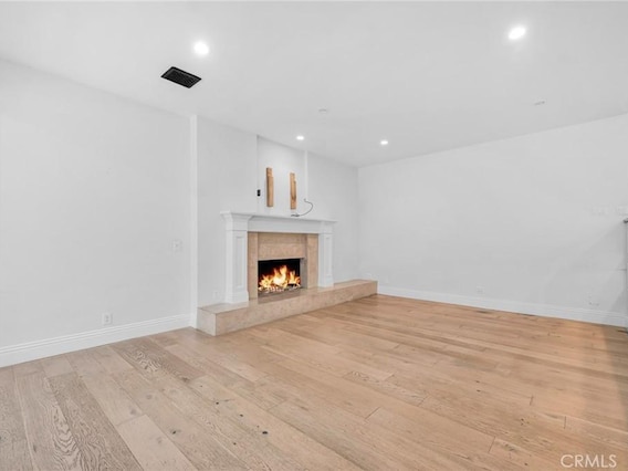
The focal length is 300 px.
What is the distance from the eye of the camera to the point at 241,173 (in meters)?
3.97

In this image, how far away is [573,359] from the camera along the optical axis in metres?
2.39

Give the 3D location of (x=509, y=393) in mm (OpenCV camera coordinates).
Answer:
(1282, 1030, 1885)

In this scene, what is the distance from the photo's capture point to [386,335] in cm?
310

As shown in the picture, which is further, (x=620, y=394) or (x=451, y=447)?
(x=620, y=394)

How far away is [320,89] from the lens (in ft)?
9.40

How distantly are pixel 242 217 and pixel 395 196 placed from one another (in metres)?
2.93

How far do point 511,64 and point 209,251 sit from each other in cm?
353

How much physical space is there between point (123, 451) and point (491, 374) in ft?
7.68

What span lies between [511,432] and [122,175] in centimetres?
373

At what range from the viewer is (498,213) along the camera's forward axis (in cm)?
422

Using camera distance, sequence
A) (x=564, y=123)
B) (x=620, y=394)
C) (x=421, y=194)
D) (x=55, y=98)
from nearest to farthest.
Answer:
1. (x=620, y=394)
2. (x=55, y=98)
3. (x=564, y=123)
4. (x=421, y=194)

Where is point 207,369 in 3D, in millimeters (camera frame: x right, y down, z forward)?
(-820, 1040, 2336)

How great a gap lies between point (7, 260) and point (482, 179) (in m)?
5.45

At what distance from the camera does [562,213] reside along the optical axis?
368cm

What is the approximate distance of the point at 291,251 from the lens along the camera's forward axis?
15.5ft

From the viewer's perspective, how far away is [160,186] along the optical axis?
3.35m

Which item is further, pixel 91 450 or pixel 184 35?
pixel 184 35

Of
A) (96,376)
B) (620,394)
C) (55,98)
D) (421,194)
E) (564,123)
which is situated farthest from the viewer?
(421,194)

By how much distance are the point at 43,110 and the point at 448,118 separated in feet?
13.3

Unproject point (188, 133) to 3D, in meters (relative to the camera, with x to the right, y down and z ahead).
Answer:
(-1.47, -1.21, 3.57)

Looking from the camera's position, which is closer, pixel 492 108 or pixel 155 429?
pixel 155 429

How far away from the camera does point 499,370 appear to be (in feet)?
7.26
